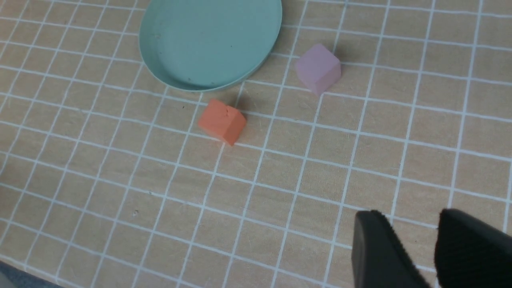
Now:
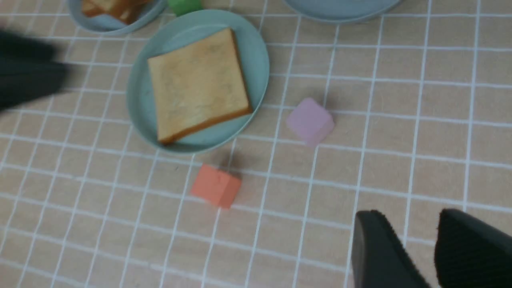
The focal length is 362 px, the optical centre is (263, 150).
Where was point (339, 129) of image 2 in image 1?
[345, 78]
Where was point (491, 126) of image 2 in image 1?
[488, 83]
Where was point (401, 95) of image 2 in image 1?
[406, 51]
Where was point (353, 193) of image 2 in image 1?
[353, 137]
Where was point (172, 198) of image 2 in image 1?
[177, 133]
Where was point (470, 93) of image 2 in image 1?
[471, 54]
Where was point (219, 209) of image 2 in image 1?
[222, 145]
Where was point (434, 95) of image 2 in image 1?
[437, 53]
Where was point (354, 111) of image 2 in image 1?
[360, 63]
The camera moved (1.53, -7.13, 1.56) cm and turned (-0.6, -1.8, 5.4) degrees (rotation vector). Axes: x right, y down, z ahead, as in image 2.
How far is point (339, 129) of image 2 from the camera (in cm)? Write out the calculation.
Match in image 1: (345, 78)
Lens distortion: small
Corrected for the turn = (345, 78) rotated by (0.6, 1.8, -5.4) degrees = (350, 65)
Disparity in y = 65 - 129 = -64 px
Pixels from centre = 65 - 150 = -85 px
Depth = (focal length × move down - pixels from centre × move ahead) / disparity = (362 × (-7.13) - (-85) × 1.56) / (-64) = (-2581.06 - (-132.6)) / (-64) = -2448.46 / (-64) = 38.3 cm
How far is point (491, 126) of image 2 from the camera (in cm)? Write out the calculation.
Match in image 1: (488, 83)
Lens distortion: small
Corrected for the turn = (488, 83) rotated by (0.6, 1.8, -5.4) degrees = (497, 56)
Disparity in y = 56 - 126 = -70 px
Pixels from centre = 56 - 150 = -94 px
Depth = (focal length × move down - pixels from centre × move ahead) / disparity = (362 × (-7.13) - (-94) × 1.56) / (-70) = (-2581.06 - (-146.64)) / (-70) = -2434.42 / (-70) = 34.8 cm
